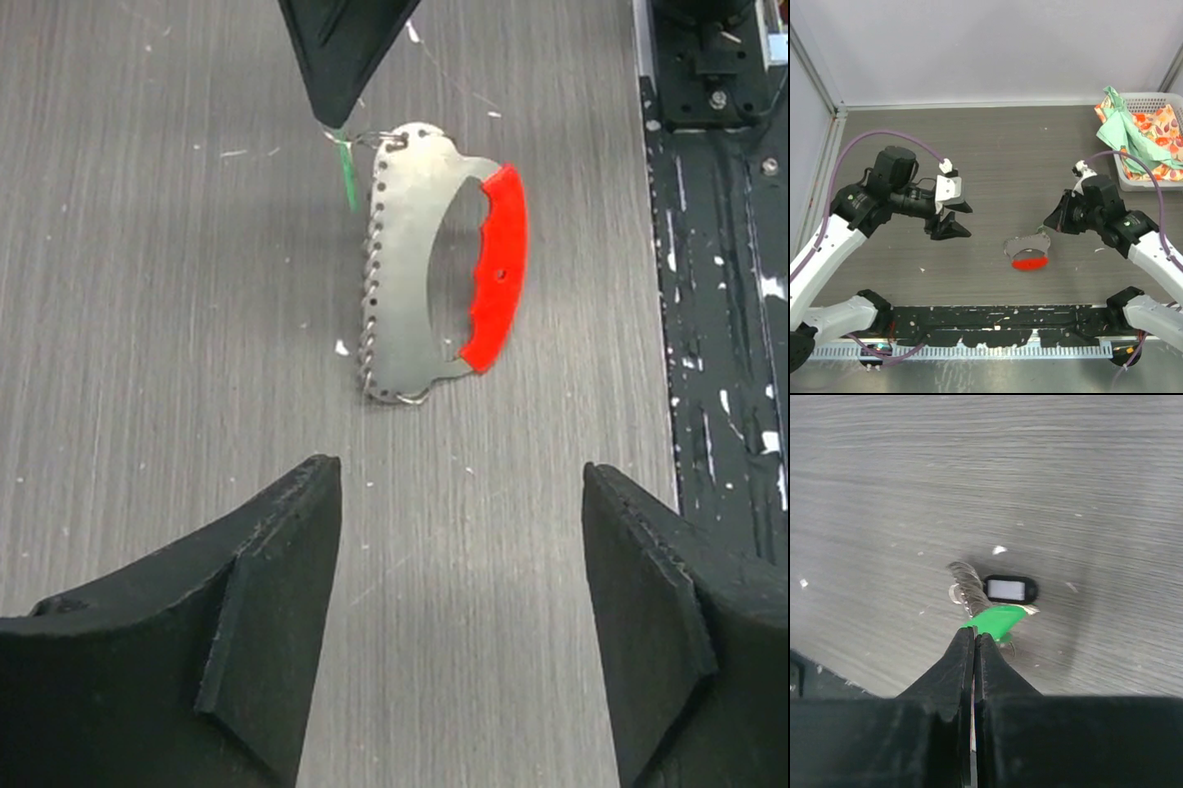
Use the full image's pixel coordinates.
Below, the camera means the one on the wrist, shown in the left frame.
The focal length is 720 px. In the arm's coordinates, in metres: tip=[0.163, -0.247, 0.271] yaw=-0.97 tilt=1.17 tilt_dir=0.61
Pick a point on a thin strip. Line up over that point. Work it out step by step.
Thin strip: at (347, 170)
Going straight down, the gripper lands at: (483, 563)
Offset right in the picture ≈ -0.083 m
Offset up in the picture ≈ 0.241 m
Picture right, in the arm's axes = (cos(yaw), sin(yaw)) = (cos(-0.97), sin(-0.97)) = (0.565, -0.825)
Picture up, in the arm's axes = (-sin(yaw), cos(yaw)) = (0.825, 0.565)
Move = offset right * picture right + offset up * picture up = -0.083 * (0.565, -0.825) + 0.241 * (0.825, 0.565) = (0.152, 0.205) m
New position = tip + move = (0.163, -0.247) + (0.152, 0.205) = (0.315, -0.042) m
Length of the move = sqrt(0.152^2 + 0.205^2) = 0.255 m
Lined up already (within 0.02 m)? 0.255 >= 0.02, so no
